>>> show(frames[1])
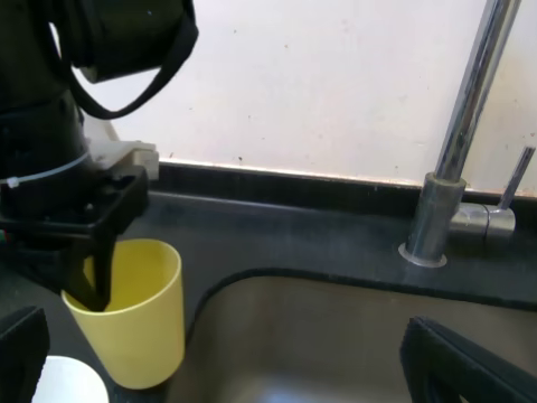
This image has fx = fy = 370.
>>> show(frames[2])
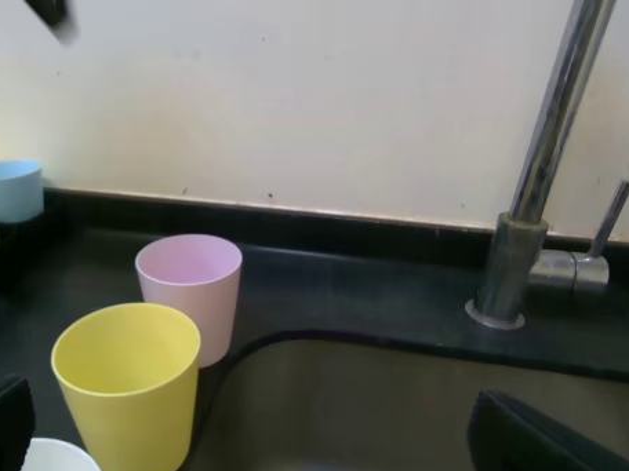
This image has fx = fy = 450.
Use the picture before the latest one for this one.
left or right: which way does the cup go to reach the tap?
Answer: Right
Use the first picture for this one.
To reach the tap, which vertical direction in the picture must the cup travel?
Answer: Up
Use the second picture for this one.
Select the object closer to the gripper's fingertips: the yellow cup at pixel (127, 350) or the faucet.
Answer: The yellow cup
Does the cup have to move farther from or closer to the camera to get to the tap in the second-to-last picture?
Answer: Farther
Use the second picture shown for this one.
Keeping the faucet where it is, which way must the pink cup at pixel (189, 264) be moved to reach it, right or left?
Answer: Right
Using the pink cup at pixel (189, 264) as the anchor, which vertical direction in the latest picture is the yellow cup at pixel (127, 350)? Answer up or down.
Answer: Down
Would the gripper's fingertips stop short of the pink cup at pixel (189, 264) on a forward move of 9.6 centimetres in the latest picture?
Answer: Yes
